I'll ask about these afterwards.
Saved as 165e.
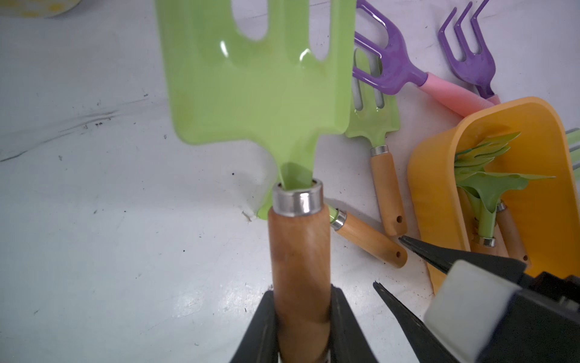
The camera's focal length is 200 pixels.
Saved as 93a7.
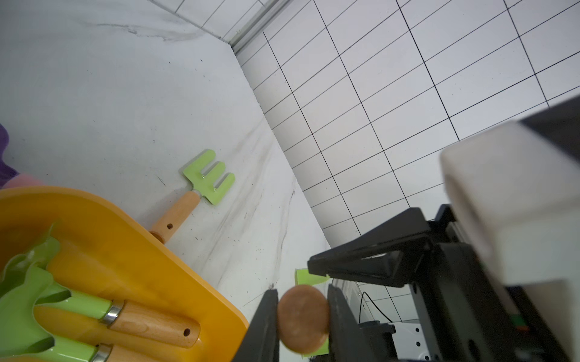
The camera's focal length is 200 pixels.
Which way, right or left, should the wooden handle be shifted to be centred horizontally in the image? right
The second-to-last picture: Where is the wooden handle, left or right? right
